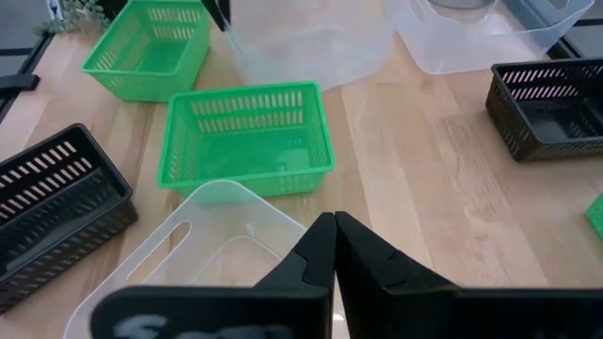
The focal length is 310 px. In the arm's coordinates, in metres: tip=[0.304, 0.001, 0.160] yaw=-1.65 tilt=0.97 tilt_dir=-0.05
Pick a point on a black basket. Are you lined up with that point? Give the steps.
Black basket: at (66, 191)
Going straight down, the gripper lands at: (323, 313)
Error right in the picture: about -0.258 m
Error up in the picture: about 0.111 m
Picture right, in the arm's axes = (cos(yaw), sin(yaw)) = (cos(-1.65), sin(-1.65)) = (-0.079, -0.997)
Picture up, in the arm's axes = (-sin(yaw), cos(yaw)) = (0.997, -0.079)
Move = error right * picture right + error up * picture up = -0.258 * (-0.079, -0.997) + 0.111 * (0.997, -0.079) = (0.131, 0.248) m
New position = tip + move = (0.304, 0.001) + (0.131, 0.248) = (0.435, 0.249) m
Distance to move = sqrt(0.131^2 + 0.248^2) = 0.280 m
Lined up (within 0.02 m)? 0.280 >= 0.02, so no
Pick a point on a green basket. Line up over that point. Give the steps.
Green basket: at (143, 61)
Going straight down, the gripper lands at: (323, 313)
Error right in the picture: about -0.238 m
Error up in the picture: about 0.317 m
Picture right, in the arm's axes = (cos(yaw), sin(yaw)) = (cos(-1.65), sin(-1.65)) = (-0.079, -0.997)
Picture up, in the arm's axes = (-sin(yaw), cos(yaw)) = (0.997, -0.079)
Move = error right * picture right + error up * picture up = -0.238 * (-0.079, -0.997) + 0.317 * (0.997, -0.079) = (0.335, 0.212) m
New position = tip + move = (0.304, 0.001) + (0.335, 0.212) = (0.639, 0.213) m
Distance to move = sqrt(0.335^2 + 0.212^2) = 0.396 m
Already lined up (within 0.02 m)? 0.396 >= 0.02, so no
